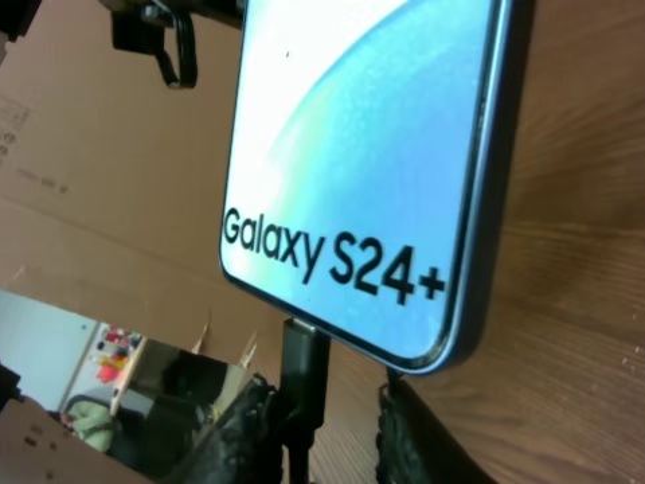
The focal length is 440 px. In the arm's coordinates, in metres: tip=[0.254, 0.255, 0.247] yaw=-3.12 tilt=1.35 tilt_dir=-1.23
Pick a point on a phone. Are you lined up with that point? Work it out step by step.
Phone: pixel (379, 79)
Spot straight below the gripper: (337, 400)
Gap right in the image ~ 0.052 m
Gap up in the image ~ 0.030 m
Image right, in the arm's axes = (cos(yaw), sin(yaw)) = (cos(-3.12), sin(-3.12)) = (-1.000, -0.022)
Image up, in the arm's axes = (-sin(yaw), cos(yaw)) = (0.022, -1.000)
Move = gap right * image right + gap up * image up = 0.052 * (-1.000, -0.022) + 0.030 * (0.022, -1.000) = (-0.051, -0.031) m
New position = tip + move = (0.254, 0.255) + (-0.051, -0.031) = (0.203, 0.224) m
Length of the move = sqrt((-0.051)**2 + (-0.031)**2) = 0.060 m
Lined up (within 0.02 m)? 0.060 >= 0.02, so no
